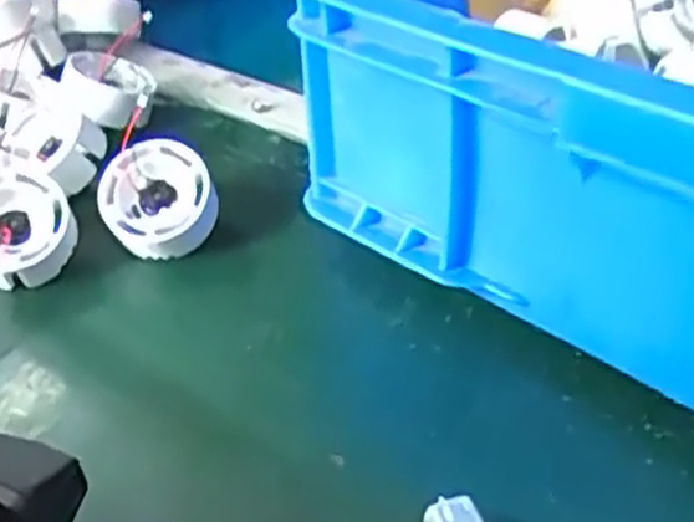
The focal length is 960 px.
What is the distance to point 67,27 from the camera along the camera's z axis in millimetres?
619

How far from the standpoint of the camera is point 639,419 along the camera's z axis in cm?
37.4

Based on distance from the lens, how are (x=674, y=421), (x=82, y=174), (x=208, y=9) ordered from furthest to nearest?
(x=208, y=9) → (x=82, y=174) → (x=674, y=421)

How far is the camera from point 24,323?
1.514ft

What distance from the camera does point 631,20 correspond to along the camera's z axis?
390mm

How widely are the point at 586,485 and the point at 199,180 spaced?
0.730 ft

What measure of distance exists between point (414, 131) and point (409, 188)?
3.1cm

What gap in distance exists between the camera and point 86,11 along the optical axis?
633mm

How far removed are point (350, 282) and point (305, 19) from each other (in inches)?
4.66

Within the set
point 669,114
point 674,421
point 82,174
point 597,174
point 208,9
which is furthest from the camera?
point 208,9

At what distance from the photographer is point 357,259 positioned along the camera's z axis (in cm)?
43.9

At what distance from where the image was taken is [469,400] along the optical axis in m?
0.39

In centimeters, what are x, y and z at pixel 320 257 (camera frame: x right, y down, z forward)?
(-1.3, -0.1, 45.0)

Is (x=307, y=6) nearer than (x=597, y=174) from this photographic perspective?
No

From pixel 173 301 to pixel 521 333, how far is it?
0.17 metres

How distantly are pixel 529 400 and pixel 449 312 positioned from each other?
53mm

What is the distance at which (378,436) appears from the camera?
0.38 metres

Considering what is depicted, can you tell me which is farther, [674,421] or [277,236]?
[277,236]

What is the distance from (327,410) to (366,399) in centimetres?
1.6

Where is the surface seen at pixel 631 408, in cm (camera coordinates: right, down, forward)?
(10.9, 5.6, 37.6)

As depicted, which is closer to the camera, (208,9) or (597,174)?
(597,174)

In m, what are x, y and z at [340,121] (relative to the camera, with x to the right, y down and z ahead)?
(-0.003, -0.062, 0.424)

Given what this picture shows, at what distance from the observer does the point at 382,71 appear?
15.04 inches
